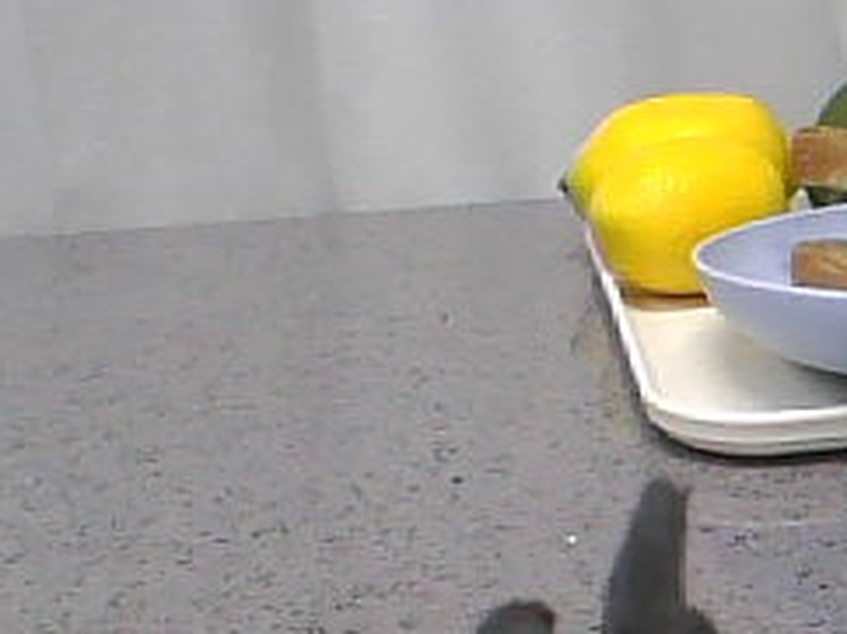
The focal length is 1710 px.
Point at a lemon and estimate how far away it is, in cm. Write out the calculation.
Location: (677, 190)
Edge pixels: (613, 270), (739, 144)
Size in pixels = sqrt((739 - 613)^2 + (270 - 144)^2) = 178 px
Physical size: about 6.3 cm
Depth = focal length * physical size / size in pixels = 1710 * 6.3 / 178 = 60.5 cm
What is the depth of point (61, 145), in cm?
76.4
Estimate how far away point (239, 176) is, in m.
0.780
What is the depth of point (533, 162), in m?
0.797
